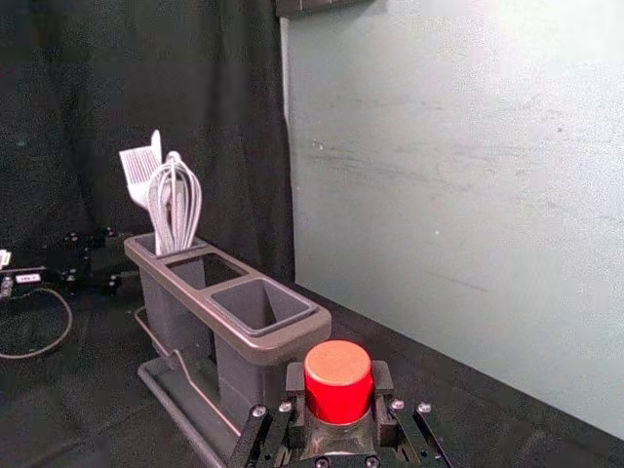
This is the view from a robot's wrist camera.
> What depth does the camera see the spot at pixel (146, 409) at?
In this image, the depth of the spot at pixel (146, 409) is roughly 38.0 centimeters.
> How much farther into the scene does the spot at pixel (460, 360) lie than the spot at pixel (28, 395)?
Taking the spot at pixel (28, 395) as the reference, the spot at pixel (460, 360) is farther away by 40.9 centimeters.
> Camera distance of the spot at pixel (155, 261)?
From where the picture was taken, the spot at pixel (155, 261) is about 31.9 centimeters away.
